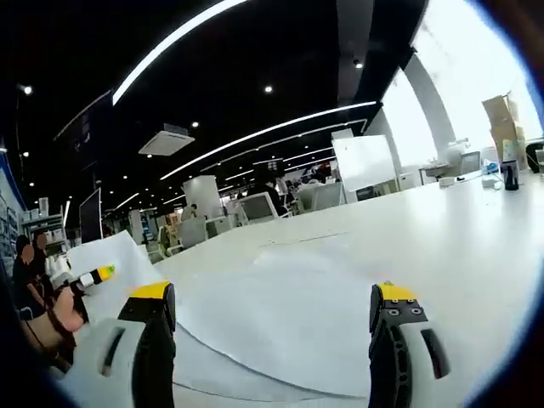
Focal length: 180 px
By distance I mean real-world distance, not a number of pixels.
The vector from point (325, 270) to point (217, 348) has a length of 0.22 meters.
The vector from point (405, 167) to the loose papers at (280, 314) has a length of 4.54 meters.
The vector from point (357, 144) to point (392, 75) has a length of 2.41 meters.
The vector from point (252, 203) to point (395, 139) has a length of 3.85 meters.
